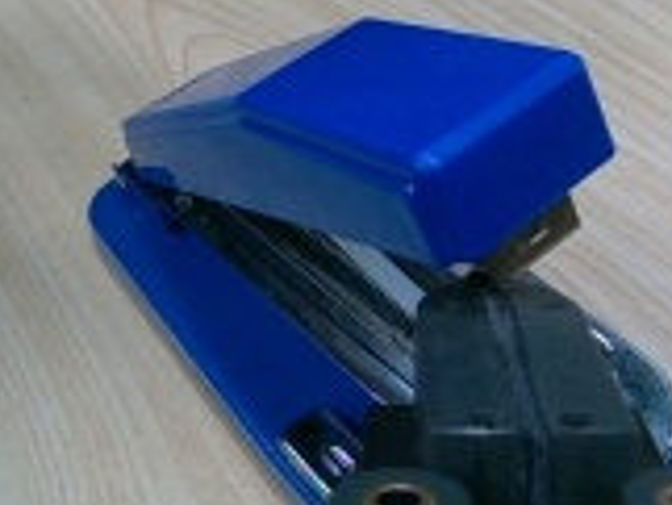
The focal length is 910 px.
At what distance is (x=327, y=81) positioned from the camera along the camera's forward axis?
90 millimetres

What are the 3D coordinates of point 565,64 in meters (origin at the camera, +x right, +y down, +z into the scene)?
(0.019, -0.016, 0.075)

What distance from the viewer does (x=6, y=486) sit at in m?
0.172

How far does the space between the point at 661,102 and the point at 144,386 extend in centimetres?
13.0

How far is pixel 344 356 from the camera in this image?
0.147 meters

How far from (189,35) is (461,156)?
0.201 meters

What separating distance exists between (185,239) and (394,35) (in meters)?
0.103

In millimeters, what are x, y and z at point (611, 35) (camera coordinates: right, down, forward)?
(69, -54, 224)

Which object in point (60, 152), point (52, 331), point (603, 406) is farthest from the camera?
point (60, 152)

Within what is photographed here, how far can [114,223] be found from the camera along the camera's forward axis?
19.9cm

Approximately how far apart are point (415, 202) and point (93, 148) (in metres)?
0.177

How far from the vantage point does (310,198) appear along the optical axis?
9.1 centimetres

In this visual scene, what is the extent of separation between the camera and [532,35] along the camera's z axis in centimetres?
23.0

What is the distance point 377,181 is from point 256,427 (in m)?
0.091

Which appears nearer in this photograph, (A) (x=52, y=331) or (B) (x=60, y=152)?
(A) (x=52, y=331)

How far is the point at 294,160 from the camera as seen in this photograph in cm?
8.8

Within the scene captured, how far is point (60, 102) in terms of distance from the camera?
0.251 m

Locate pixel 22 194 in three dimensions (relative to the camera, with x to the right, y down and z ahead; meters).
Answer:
(-0.075, -0.014, 0.228)

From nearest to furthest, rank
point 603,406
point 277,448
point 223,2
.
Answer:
point 603,406, point 277,448, point 223,2

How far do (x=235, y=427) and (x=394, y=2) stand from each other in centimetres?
13.5

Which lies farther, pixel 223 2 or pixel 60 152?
pixel 223 2

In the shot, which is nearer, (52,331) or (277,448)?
(277,448)

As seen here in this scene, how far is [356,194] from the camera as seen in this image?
0.265 ft
